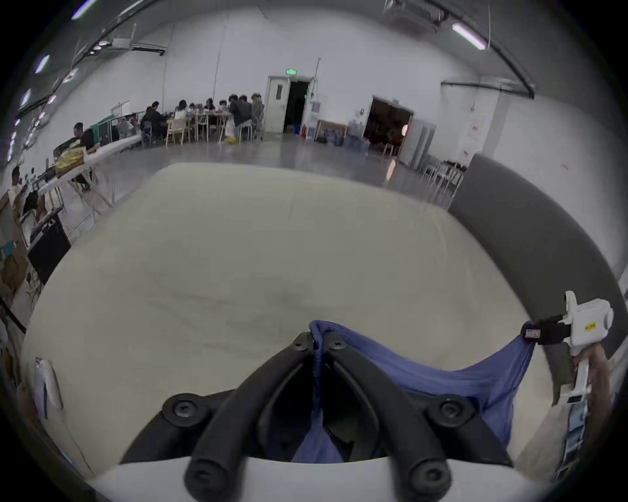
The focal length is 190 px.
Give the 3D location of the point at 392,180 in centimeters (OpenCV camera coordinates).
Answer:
(168.1, -153.5, 360.9)

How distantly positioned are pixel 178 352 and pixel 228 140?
4.625m

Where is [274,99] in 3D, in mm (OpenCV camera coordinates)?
(-1353, -5141, 4820)

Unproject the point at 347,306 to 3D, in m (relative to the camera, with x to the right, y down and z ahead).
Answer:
(0.075, 0.122, 0.399)

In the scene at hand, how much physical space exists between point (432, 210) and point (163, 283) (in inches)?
53.53

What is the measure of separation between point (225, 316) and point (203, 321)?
46 mm

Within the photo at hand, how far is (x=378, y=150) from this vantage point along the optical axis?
20.532ft

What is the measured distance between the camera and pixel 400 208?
0.904 m

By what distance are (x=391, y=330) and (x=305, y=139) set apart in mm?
6510

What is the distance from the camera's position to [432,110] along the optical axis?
464.1 cm

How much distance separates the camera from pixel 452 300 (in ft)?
1.519

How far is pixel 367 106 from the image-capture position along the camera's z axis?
16.070 ft

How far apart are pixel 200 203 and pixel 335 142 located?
5818 millimetres

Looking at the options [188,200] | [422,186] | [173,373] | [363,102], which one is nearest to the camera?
[173,373]

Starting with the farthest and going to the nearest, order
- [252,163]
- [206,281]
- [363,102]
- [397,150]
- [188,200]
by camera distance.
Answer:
[397,150] → [363,102] → [252,163] → [188,200] → [206,281]

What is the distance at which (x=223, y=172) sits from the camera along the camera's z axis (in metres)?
0.868

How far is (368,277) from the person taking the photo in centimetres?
47.7

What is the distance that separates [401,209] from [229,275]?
34.36 inches

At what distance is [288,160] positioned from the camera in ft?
10.362

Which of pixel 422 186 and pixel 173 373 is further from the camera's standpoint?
pixel 422 186

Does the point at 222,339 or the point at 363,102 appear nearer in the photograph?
the point at 222,339

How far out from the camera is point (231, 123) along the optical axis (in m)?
3.292

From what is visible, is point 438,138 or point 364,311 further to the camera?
point 438,138
